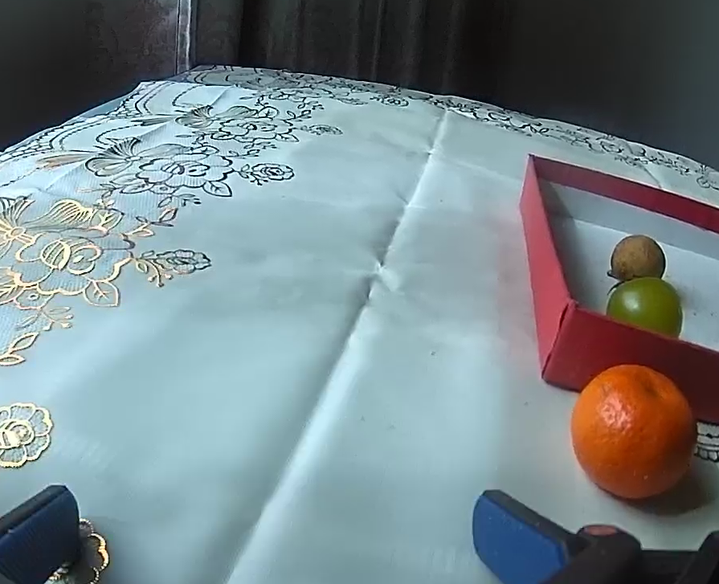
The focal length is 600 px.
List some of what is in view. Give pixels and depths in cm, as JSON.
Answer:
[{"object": "round orange mandarin", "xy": [633, 431], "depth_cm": 16.5}]

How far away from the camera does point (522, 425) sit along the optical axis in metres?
0.198

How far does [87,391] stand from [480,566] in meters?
0.134

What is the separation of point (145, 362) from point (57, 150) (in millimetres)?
251

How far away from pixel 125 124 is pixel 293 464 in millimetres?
366

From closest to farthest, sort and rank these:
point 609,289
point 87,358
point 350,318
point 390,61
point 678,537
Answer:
point 678,537 → point 87,358 → point 350,318 → point 609,289 → point 390,61

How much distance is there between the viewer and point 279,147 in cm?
41.3

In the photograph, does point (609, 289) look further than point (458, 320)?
Yes

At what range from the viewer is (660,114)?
111.1 centimetres

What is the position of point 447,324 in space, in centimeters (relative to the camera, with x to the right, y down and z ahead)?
(3.6, 1.3, 24.5)

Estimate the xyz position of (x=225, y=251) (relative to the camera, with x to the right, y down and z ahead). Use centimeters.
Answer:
(-6.1, -1.9, 27.2)

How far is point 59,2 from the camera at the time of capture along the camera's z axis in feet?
2.145

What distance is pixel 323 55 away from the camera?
2.717ft

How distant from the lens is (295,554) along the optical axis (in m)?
0.141

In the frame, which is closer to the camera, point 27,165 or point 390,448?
point 390,448

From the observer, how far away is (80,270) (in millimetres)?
244

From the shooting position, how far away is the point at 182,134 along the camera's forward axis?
1.368 feet

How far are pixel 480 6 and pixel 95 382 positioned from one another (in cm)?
125.7
